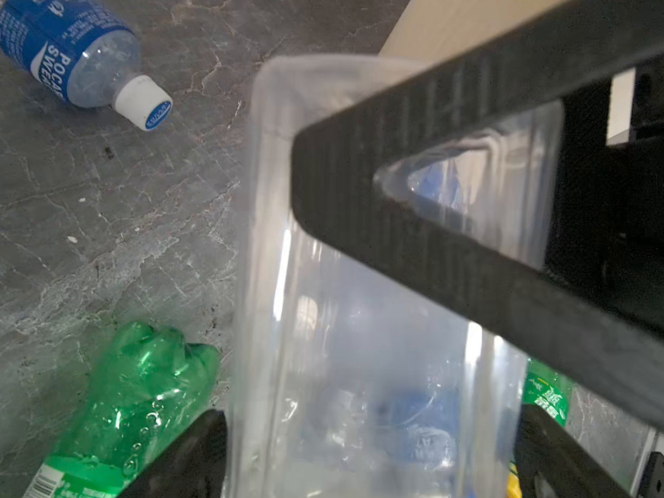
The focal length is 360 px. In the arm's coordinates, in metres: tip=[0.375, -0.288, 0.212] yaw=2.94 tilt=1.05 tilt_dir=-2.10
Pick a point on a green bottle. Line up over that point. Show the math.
Green bottle: pixel (154, 378)
Spot straight below the gripper: (225, 437)
Error right in the picture ~ -0.050 m
Error up in the picture ~ 0.026 m
Picture right, in the arm's axes = (cos(yaw), sin(yaw)) = (cos(2.94), sin(2.94)) = (-0.980, 0.200)
Picture up, in the arm's axes = (-sin(yaw), cos(yaw)) = (-0.200, -0.980)
Move = error right * picture right + error up * picture up = -0.050 * (-0.980, 0.200) + 0.026 * (-0.200, -0.980) = (0.044, -0.035) m
Target = tip + move = (0.375, -0.288) + (0.044, -0.035) = (0.419, -0.323) m
Length of the move = sqrt(0.044**2 + (-0.035)**2) = 0.056 m
Lined up already (within 0.02 m)? 0.056 >= 0.02, so no
